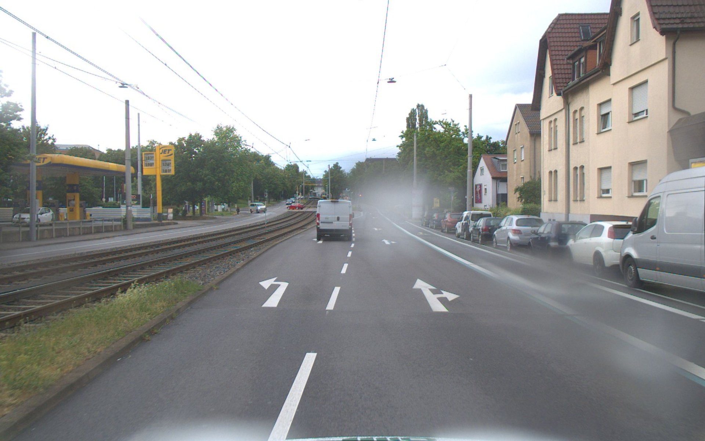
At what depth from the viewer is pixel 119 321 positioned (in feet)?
25.2

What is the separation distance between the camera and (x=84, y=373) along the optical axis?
5.46m

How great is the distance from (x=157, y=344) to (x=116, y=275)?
30.4ft

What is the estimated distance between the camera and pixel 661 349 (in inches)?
282

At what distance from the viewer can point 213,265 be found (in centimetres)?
1780

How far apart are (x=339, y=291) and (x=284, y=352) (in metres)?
5.26

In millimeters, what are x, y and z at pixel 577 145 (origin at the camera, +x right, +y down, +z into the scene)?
(12774, -3965, 34504)

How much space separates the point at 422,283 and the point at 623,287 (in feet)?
15.0

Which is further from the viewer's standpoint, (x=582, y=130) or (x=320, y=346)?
(x=582, y=130)

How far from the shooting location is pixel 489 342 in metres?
7.40

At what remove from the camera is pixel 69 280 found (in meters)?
14.5

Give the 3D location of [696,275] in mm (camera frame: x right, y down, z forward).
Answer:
(6427, 1069, 11272)

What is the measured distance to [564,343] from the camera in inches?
290

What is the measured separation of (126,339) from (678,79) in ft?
75.8

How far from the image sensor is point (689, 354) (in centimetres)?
692

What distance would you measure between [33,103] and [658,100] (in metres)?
34.0

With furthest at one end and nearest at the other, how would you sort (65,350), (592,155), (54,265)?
(592,155)
(54,265)
(65,350)

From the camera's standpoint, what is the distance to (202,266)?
17.7 meters

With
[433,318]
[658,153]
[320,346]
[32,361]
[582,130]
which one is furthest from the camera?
[582,130]

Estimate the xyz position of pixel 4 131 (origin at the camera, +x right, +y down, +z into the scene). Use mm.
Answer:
(-18337, -4208, 30747)

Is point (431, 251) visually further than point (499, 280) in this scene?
Yes

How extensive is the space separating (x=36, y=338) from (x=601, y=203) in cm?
2899
